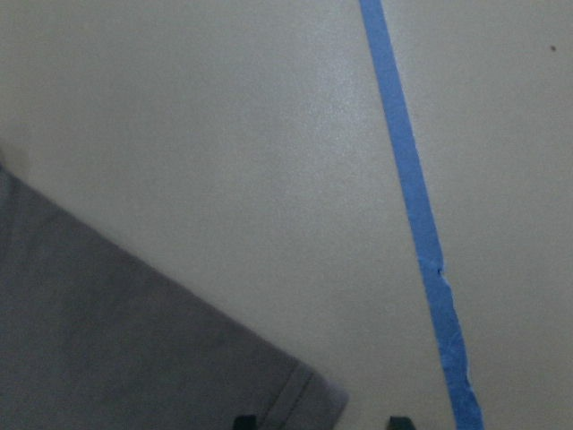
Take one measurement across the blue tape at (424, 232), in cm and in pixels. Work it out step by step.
Physical size ~ 1.0 cm
Edges: (408, 218), (432, 212)
Apparent size = sqrt((432 - 408)**2 + (218 - 212)**2) = 25 px
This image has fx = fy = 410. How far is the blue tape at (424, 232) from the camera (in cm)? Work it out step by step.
Depth = focal length * physical size / apparent size = 410 * 1.0 / 25 = 16.4 cm
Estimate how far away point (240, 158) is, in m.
0.183
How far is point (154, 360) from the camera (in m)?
0.162
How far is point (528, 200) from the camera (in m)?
0.171
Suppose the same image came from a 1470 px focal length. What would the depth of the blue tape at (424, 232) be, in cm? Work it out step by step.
Depth = focal length * physical size / apparent size = 1470 * 1.0 / 25 = 58.8 cm
